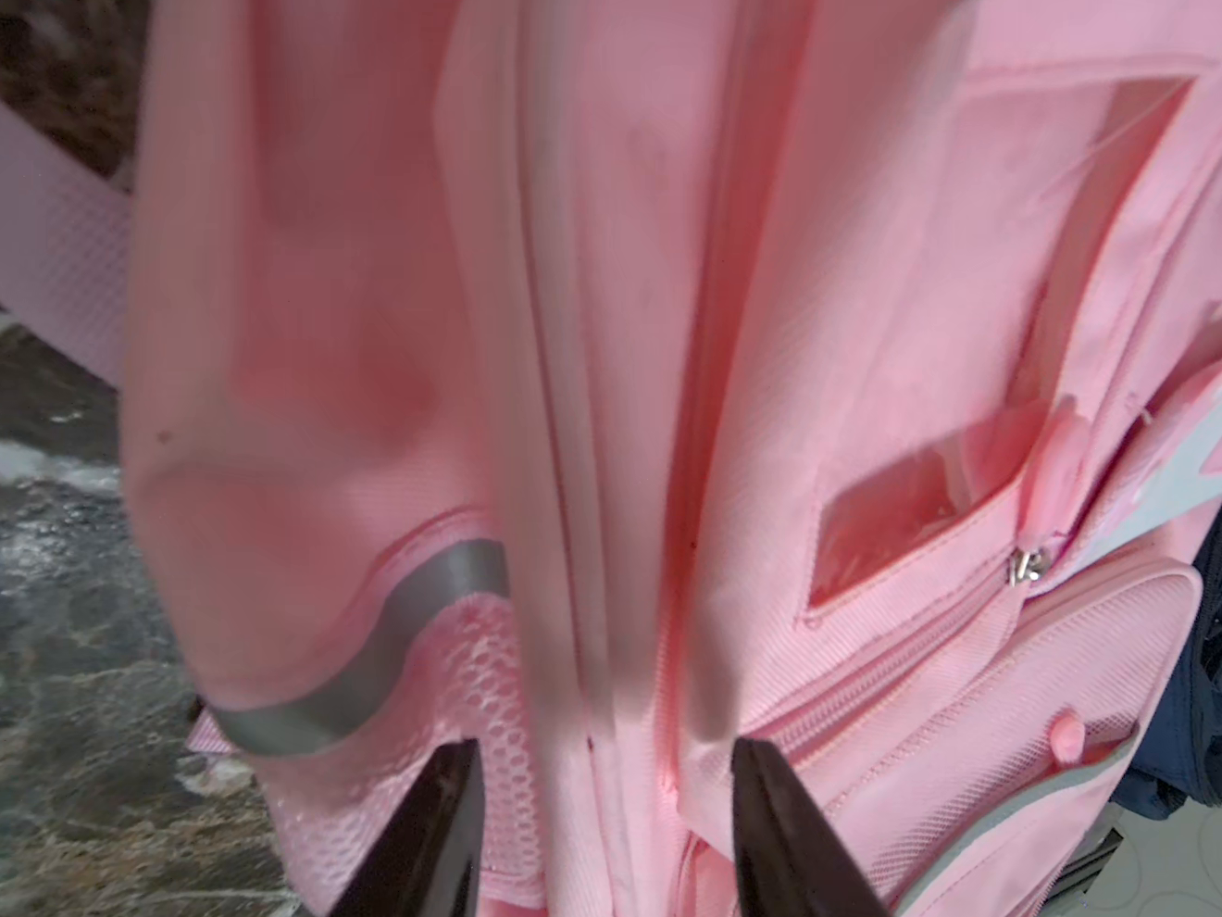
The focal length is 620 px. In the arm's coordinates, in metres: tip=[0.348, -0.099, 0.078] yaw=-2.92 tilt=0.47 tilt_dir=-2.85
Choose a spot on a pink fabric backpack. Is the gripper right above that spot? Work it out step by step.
Pink fabric backpack: pixel (651, 383)
Spot straight below the gripper: (591, 740)
Offset right in the image ~ 0.014 m
Offset up in the image ~ 0.053 m
Image right, in the arm's axes = (cos(yaw), sin(yaw)) = (cos(-2.92), sin(-2.92)) = (-0.976, -0.220)
Image up, in the arm's axes = (-sin(yaw), cos(yaw)) = (0.220, -0.976)
Move = offset right * image right + offset up * image up = 0.014 * (-0.976, -0.220) + 0.053 * (0.220, -0.976) = (-0.002, -0.055) m
New position = tip + move = (0.348, -0.099) + (-0.002, -0.055) = (0.346, -0.154) m
Length of the move = sqrt((-0.002)**2 + (-0.055)**2) = 0.055 m
Lined up (within 0.02 m)? 0.055 >= 0.02, so no
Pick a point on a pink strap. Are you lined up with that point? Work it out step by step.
Pink strap: pixel (21, 217)
Spot straight below the gripper: (591, 740)
Offset right in the image ~ -0.062 m
Offset up in the image ~ 0.074 m
Image right, in the arm's axes = (cos(yaw), sin(yaw)) = (cos(-2.92), sin(-2.92)) = (-0.976, -0.220)
Image up, in the arm's axes = (-sin(yaw), cos(yaw)) = (0.220, -0.976)
Move = offset right * image right + offset up * image up = -0.062 * (-0.976, -0.220) + 0.074 * (0.220, -0.976) = (0.077, -0.059) m
New position = tip + move = (0.348, -0.099) + (0.077, -0.059) = (0.425, -0.158) m
Length of the move = sqrt(0.077**2 + (-0.059)**2) = 0.097 m
Lined up (within 0.02 m)? 0.097 >= 0.02, so no
